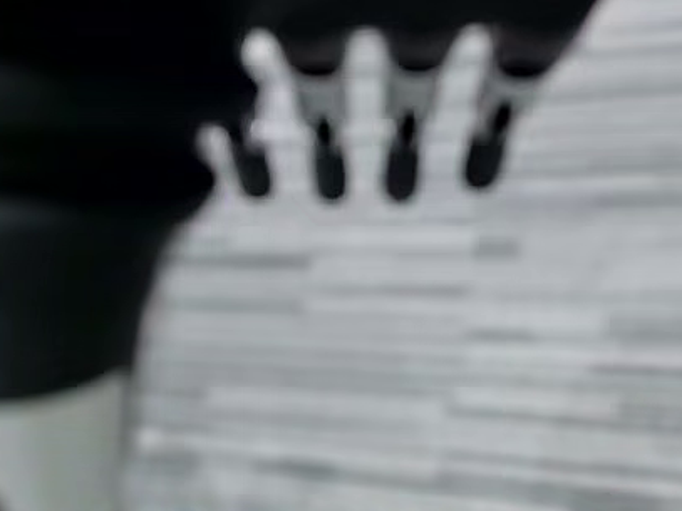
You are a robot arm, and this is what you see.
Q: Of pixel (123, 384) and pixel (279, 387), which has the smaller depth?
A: pixel (123, 384)
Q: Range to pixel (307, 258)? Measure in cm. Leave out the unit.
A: 69.5
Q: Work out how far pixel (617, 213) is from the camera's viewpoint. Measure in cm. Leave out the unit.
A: 58.7
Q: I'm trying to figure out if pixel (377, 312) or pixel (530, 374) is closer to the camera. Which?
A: pixel (530, 374)
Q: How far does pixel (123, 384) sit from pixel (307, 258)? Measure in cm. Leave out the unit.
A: 61.1
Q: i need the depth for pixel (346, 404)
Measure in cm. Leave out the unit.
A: 59.2
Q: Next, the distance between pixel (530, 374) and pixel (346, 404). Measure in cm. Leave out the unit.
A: 20.5
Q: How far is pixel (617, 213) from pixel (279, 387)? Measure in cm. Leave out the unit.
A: 44.2
